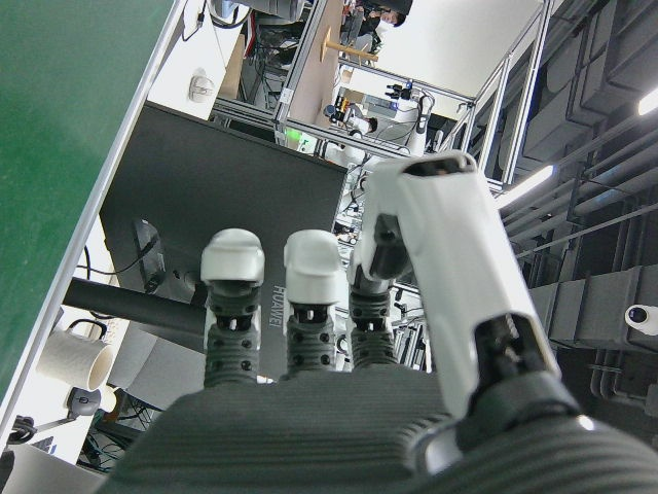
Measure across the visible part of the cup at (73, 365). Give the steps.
True span ≈ 7.7 cm
Edge pixels: (67, 383), (85, 338)
Span in pixels = √((85 − 67)² + (383 − 338)²) = 48 px
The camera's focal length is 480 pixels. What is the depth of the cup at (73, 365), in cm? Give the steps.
Depth = focal length × true span ÷ span in pixels = 480 × 7.7 ÷ 48 = 77.0 cm
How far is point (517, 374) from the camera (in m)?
0.086
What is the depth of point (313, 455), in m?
0.087
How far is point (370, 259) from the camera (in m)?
0.143
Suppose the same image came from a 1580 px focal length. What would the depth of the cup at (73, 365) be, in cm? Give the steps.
Depth = focal length × true span ÷ span in pixels = 1580 × 7.7 ÷ 48 = 253.5 cm
